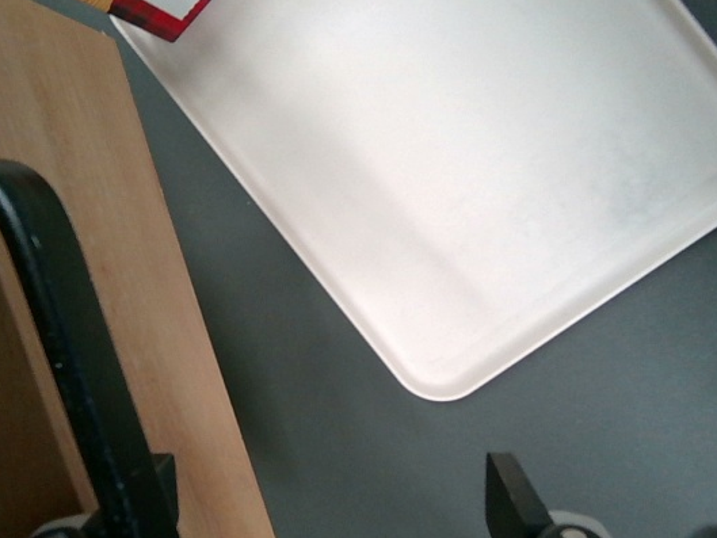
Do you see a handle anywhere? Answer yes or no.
yes
